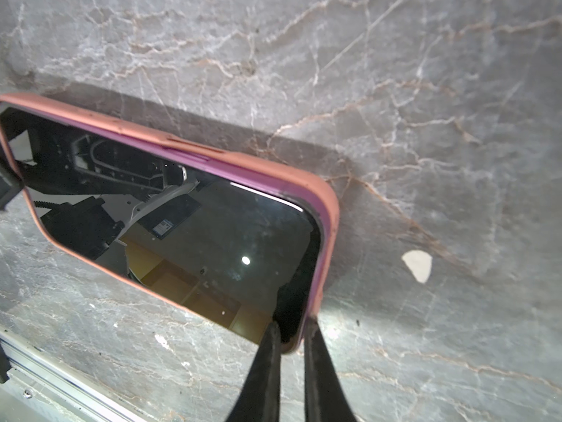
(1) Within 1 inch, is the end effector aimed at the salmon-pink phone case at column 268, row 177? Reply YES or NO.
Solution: NO
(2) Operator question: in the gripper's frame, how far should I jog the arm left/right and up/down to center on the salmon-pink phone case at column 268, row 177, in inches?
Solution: 0.2 inches to the left, 2.2 inches up
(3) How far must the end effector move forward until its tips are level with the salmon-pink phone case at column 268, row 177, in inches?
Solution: 0.4 inches
